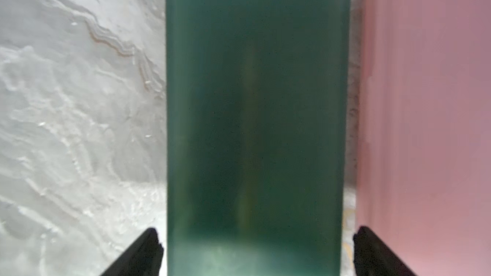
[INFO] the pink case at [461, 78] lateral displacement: Right 9.1 centimetres.
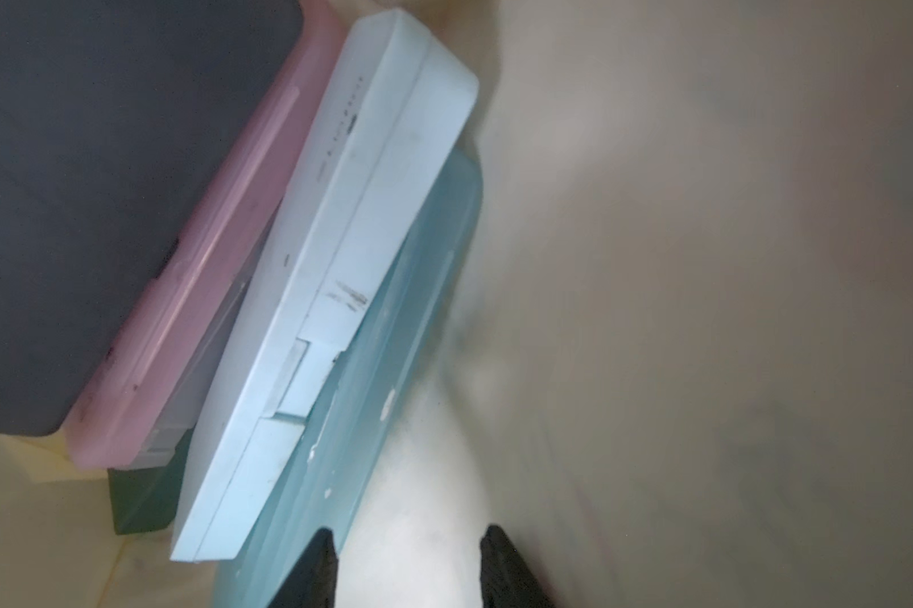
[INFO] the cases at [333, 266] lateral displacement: Left 2.7 centimetres.
